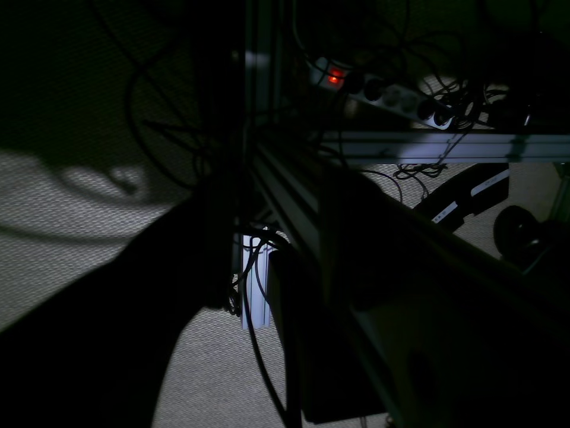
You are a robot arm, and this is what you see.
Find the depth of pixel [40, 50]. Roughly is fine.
Looks like 0.46 m.
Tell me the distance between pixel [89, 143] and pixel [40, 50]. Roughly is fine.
0.14 m
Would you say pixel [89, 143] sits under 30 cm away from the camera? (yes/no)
No
